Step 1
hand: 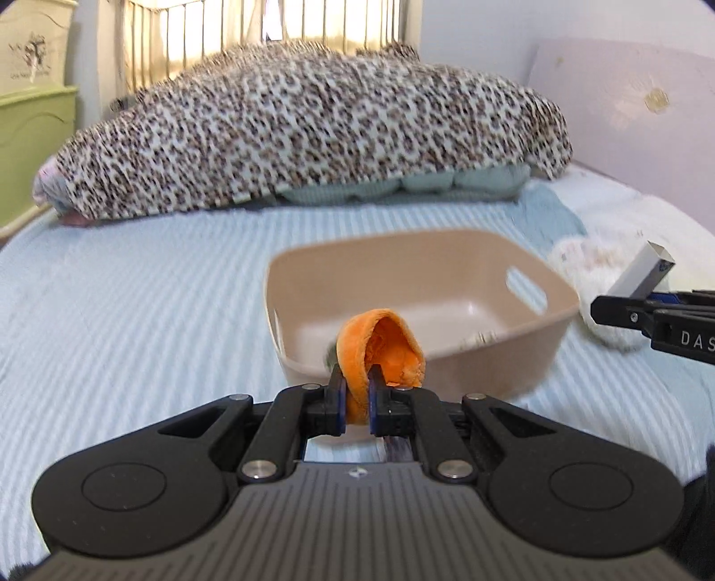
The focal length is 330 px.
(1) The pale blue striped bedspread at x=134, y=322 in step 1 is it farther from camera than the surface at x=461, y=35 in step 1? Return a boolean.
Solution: False
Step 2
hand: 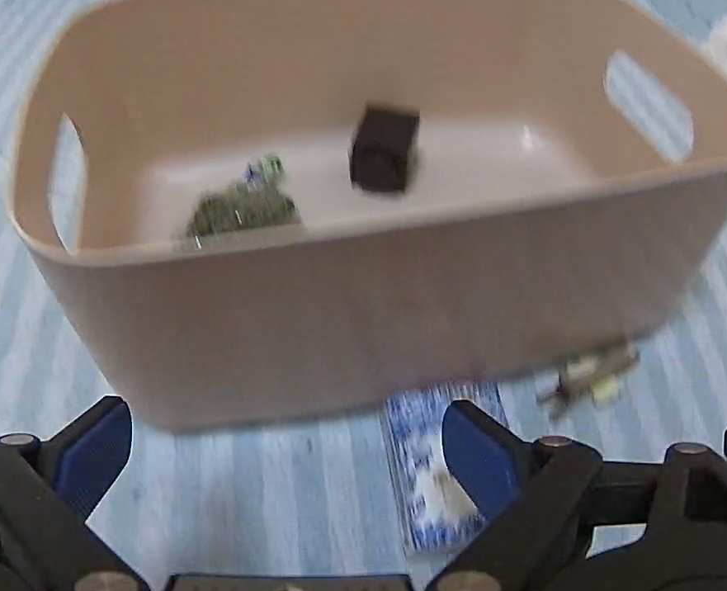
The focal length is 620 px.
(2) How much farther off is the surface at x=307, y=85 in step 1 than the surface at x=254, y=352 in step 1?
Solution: 0.269 metres.
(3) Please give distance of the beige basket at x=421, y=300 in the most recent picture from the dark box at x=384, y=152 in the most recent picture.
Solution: 0.155 metres.
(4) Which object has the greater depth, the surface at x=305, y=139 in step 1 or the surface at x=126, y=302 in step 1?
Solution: The surface at x=305, y=139 in step 1.
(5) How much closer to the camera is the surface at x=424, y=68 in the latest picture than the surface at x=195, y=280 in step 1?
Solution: 0.141 metres.
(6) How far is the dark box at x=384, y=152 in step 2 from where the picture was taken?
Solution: 0.324 metres.
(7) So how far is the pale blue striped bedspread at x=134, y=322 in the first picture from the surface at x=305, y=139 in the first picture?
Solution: 0.504 metres.
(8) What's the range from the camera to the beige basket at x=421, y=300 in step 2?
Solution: 0.190 metres.
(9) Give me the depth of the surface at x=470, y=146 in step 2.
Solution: 0.372 metres.
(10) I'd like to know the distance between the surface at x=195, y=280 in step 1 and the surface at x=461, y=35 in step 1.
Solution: 1.417 metres.
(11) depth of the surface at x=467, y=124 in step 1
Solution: 0.696 metres.
